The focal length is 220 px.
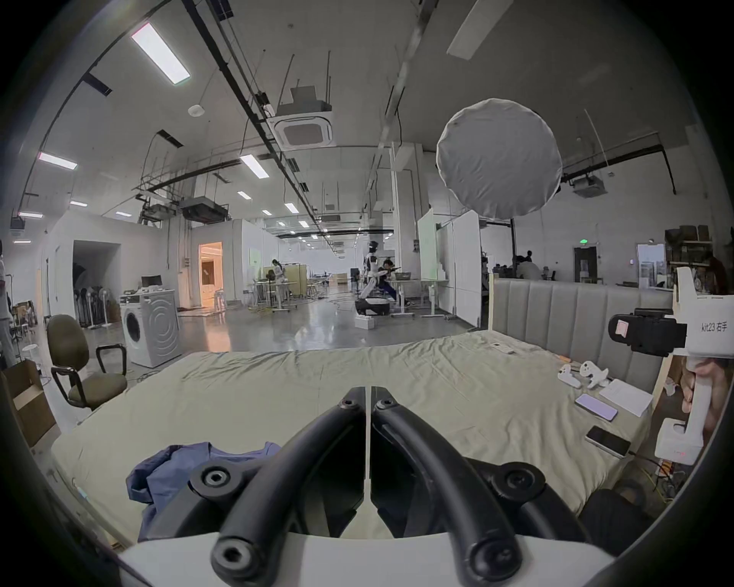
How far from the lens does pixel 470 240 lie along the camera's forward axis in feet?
9.790

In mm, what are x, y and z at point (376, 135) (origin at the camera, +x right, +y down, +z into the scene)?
(272, -4743, 5365)

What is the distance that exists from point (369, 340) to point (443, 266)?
2.330 m

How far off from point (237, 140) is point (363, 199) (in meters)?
5.177

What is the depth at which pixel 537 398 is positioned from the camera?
20.24 inches

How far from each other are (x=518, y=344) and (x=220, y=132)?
7.351 meters

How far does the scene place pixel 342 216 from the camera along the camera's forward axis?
8.155 metres

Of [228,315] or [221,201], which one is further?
[221,201]

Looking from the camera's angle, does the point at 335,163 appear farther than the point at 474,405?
Yes

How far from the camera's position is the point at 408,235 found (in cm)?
613.2

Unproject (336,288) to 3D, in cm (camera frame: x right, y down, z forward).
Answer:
(-106.9, -20.0, 753.0)

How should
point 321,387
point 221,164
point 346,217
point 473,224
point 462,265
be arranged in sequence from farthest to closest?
1. point 346,217
2. point 221,164
3. point 462,265
4. point 473,224
5. point 321,387

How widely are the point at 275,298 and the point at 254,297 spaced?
30.34 inches

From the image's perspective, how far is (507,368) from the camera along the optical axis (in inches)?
29.85

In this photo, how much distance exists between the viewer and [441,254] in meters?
4.320

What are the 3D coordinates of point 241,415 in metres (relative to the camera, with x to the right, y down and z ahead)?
(-0.392, 0.377, 0.536)

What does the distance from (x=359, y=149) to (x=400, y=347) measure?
704.0 centimetres

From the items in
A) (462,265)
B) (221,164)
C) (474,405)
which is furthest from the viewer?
(221,164)

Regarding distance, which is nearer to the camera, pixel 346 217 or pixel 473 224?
pixel 473 224

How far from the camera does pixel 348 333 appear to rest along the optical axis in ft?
10.891

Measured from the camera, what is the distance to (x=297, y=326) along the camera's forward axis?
3871 mm

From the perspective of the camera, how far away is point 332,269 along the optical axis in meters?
7.791

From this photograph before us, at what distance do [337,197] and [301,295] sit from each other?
4.178 metres
